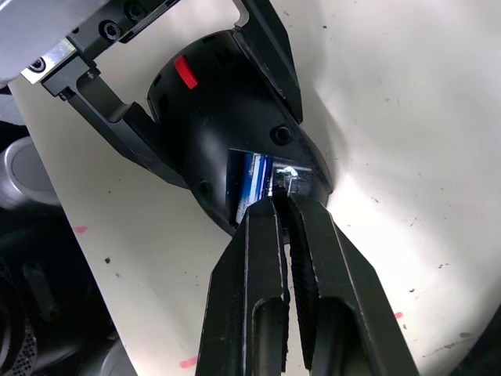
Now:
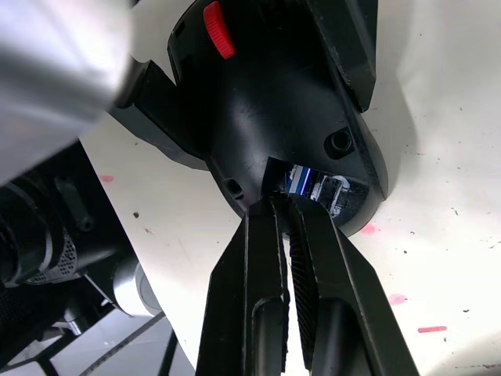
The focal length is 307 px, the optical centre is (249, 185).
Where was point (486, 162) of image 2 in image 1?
[384, 157]
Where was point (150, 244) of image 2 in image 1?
[121, 290]
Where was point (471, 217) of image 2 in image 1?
[389, 202]
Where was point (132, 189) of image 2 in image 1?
[105, 235]
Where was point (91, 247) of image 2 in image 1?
[53, 340]
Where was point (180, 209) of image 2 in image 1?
[150, 246]
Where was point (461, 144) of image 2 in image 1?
[363, 146]
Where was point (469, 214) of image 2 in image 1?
[386, 200]
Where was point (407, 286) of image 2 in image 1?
hidden
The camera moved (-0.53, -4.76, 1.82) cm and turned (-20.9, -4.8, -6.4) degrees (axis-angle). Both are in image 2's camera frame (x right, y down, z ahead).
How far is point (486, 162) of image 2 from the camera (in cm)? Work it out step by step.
In image 1: (384, 157)
Lens distortion: small
Without the rotation = (384, 157) rotated by (20.9, 4.8, 6.4) degrees = (441, 51)
Shift in y = 51 − 162 = -111 px
Pixels from centre = 51 − 185 = -134 px
Depth = (focal length × move down − pixels from centre × move ahead) ÷ shift = (307 × (-4.76) − (-134) × 1.82) ÷ (-111) = (-1461.32 − (-243.88)) ÷ (-111) = -1217.44 ÷ (-111) = 11.0 cm
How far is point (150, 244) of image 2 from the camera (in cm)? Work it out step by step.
In image 1: (121, 290)
Lens distortion: small
Without the rotation = (121, 290) rotated by (20.9, 4.8, 6.4) degrees = (151, 161)
Shift in y = 161 − 244 = -83 px
Pixels from centre = 161 − 185 = -24 px
Depth = (focal length × move down − pixels from centre × move ahead) ÷ shift = (307 × (-4.76) − (-24) × 1.82) ÷ (-83) = (-1461.32 − (-43.68)) ÷ (-83) = -1417.64 ÷ (-83) = 17.1 cm
